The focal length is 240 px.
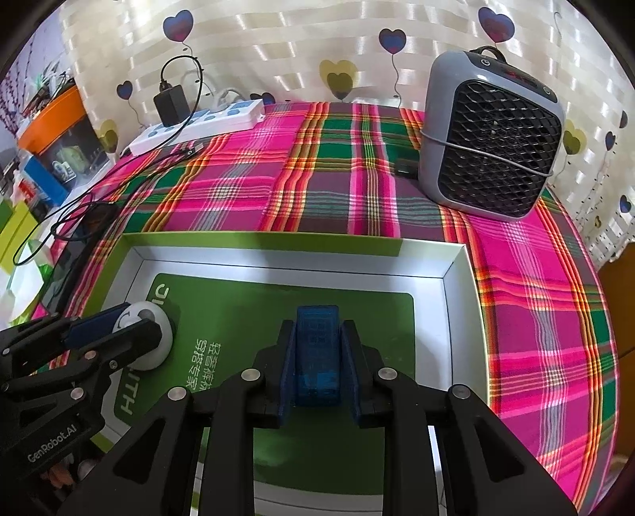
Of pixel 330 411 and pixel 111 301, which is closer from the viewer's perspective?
pixel 330 411

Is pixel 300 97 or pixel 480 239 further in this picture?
pixel 300 97

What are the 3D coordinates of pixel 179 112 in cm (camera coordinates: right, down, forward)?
(-22.2, -25.0, 29.5)

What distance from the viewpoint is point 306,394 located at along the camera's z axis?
10.2 centimetres

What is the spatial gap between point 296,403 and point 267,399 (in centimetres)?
4.2

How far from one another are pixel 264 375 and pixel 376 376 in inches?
1.52

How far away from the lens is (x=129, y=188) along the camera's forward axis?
0.828ft

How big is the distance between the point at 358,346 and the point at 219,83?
0.459m

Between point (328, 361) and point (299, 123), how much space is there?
305 millimetres

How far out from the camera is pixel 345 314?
5.39 inches

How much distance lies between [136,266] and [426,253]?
21.5cm

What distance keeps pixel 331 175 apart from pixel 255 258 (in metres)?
0.114

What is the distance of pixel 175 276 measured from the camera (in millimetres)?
160

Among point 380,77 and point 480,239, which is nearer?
point 480,239

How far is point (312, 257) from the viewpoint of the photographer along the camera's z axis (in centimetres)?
14.3

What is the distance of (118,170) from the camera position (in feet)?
0.999

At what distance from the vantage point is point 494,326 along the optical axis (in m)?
0.123

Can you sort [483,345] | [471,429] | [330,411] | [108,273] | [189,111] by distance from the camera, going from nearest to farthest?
[471,429], [483,345], [330,411], [108,273], [189,111]

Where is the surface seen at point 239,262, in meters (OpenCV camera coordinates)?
(-0.050, -0.002, 0.155)

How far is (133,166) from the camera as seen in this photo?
0.970 ft

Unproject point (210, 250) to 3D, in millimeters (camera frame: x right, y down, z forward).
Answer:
(-69, -10, 149)

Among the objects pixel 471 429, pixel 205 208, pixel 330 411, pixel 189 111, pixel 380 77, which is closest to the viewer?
pixel 471 429

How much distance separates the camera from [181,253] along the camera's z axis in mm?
155
